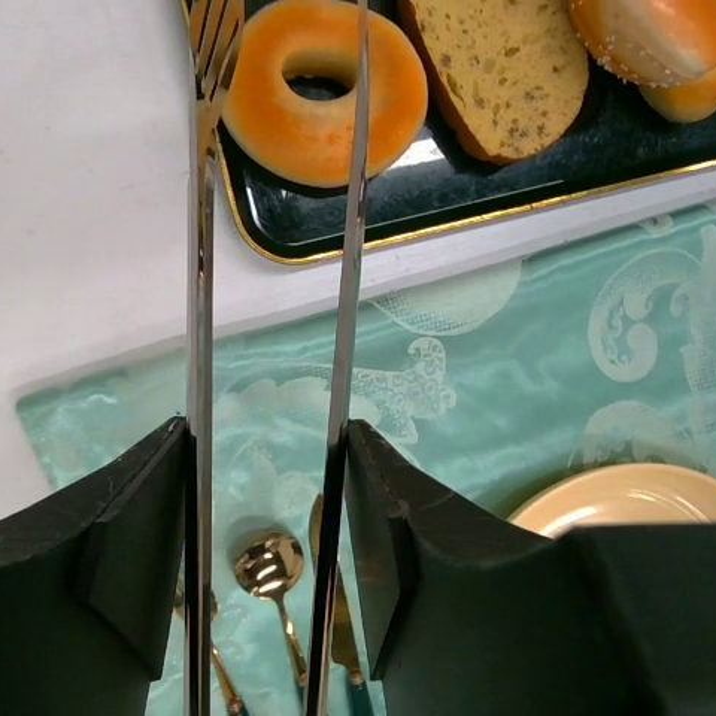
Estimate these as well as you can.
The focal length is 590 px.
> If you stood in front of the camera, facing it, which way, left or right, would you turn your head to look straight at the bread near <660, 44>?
left
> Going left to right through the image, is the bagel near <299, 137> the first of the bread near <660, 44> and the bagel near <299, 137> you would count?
yes
